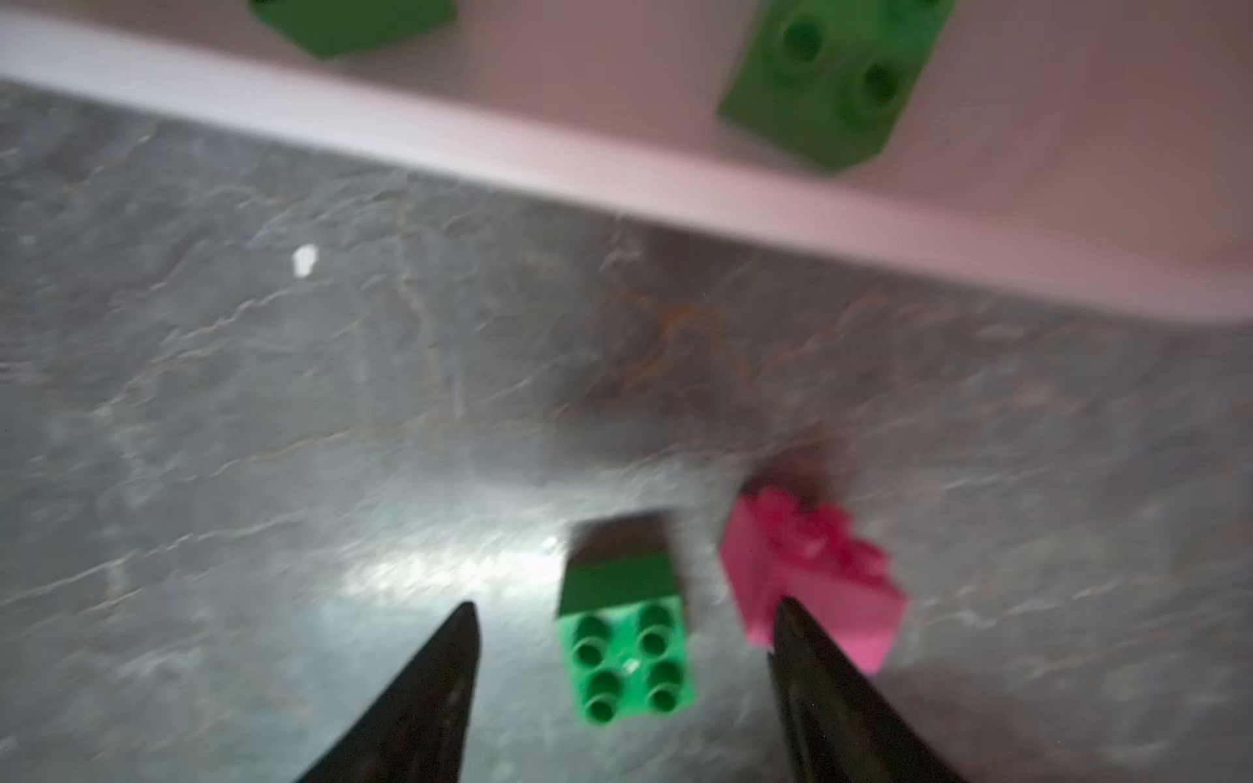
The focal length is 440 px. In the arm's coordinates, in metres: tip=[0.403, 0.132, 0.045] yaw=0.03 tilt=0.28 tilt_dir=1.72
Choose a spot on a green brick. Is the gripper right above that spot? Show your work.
Green brick: at (620, 615)
Spot straight below the gripper: (617, 550)
Offset right in the picture ≈ 0.001 m
Offset up in the picture ≈ -0.007 m
Picture right, in the arm's axes = (cos(yaw), sin(yaw)) = (cos(0.03), sin(0.03)) = (1.000, 0.030)
Picture up, in the arm's axes = (-sin(yaw), cos(yaw)) = (-0.030, 1.000)
Move = offset right × picture right + offset up × picture up = 0.001 × (1.000, 0.030) + (-0.007) × (-0.030, 1.000) = (0.001, -0.007) m
Goal = tip + move = (0.403, 0.132) + (0.001, -0.007) = (0.404, 0.125) m
Length of the move = √(0.001² + (-0.007)²) = 0.007 m
Lined up (within 0.02 m)? 0.007 < 0.02, so yes
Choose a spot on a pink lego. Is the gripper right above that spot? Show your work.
Pink lego: at (793, 552)
Spot straight below the gripper: (617, 550)
Offset right in the picture ≈ 0.039 m
Offset up in the picture ≈ 0.014 m
Picture right, in the arm's axes = (cos(yaw), sin(yaw)) = (cos(0.03), sin(0.03)) = (1.000, 0.030)
Picture up, in the arm's axes = (-sin(yaw), cos(yaw)) = (-0.030, 1.000)
Move = offset right × picture right + offset up × picture up = 0.039 × (1.000, 0.030) + 0.014 × (-0.030, 1.000) = (0.039, 0.015) m
Goal = tip + move = (0.403, 0.132) + (0.039, 0.015) = (0.442, 0.147) m
Length of the move = √(0.039² + 0.015²) = 0.042 m
Lined up (within 0.02 m)? 0.042 ≥ 0.02, so no
